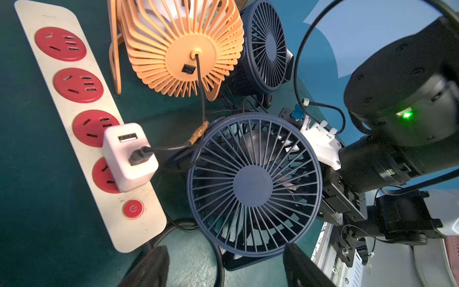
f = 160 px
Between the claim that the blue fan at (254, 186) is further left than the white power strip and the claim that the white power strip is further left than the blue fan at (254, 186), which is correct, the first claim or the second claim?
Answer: the second claim
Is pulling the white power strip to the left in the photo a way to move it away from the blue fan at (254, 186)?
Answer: yes
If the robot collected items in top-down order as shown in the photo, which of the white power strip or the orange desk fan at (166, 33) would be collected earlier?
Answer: the orange desk fan
